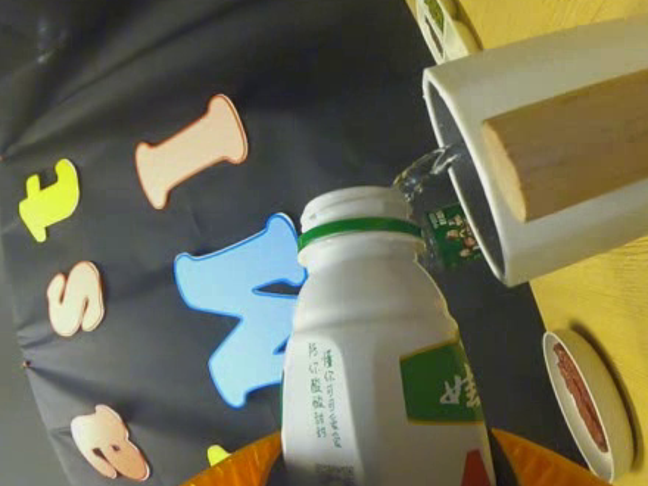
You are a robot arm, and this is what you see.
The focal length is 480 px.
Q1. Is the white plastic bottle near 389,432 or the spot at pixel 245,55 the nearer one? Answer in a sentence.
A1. Of the white plastic bottle near 389,432 and the spot at pixel 245,55, nearest the camera position is the white plastic bottle near 389,432.

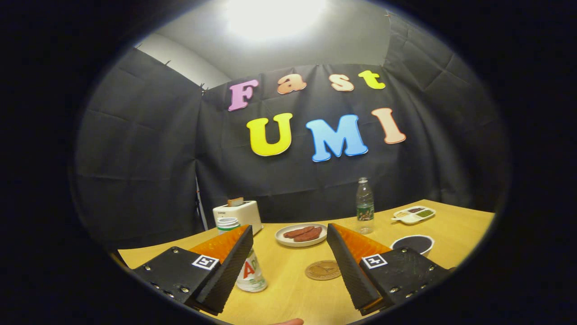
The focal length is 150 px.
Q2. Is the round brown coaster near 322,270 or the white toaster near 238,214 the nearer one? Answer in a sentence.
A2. Of the round brown coaster near 322,270 and the white toaster near 238,214, nearest the camera position is the round brown coaster.

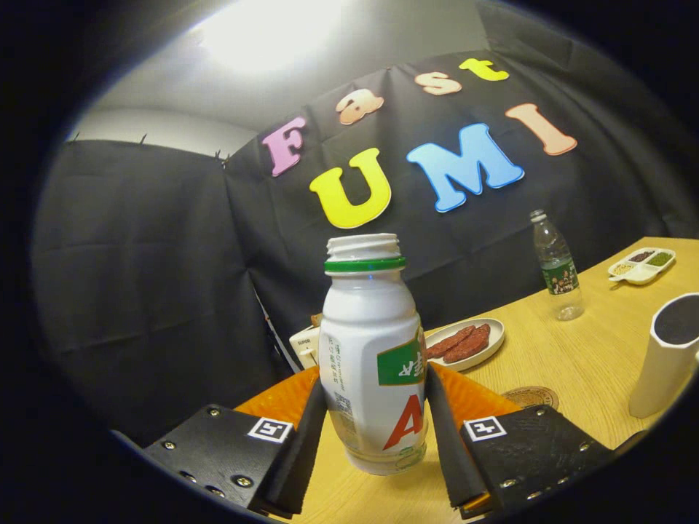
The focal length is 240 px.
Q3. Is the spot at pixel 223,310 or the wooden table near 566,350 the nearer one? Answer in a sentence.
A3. Of the spot at pixel 223,310 and the wooden table near 566,350, nearest the camera position is the wooden table near 566,350.

